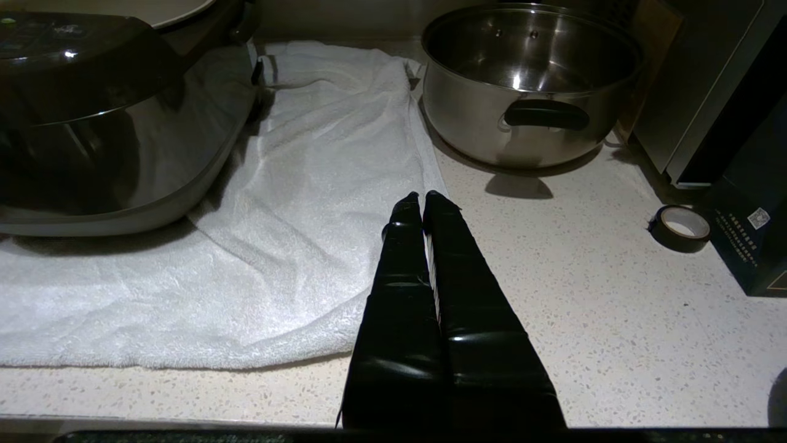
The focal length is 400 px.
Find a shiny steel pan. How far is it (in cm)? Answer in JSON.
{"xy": [530, 80], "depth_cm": 55.3}
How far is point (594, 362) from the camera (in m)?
0.31
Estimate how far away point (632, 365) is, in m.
0.31
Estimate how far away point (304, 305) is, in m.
0.34
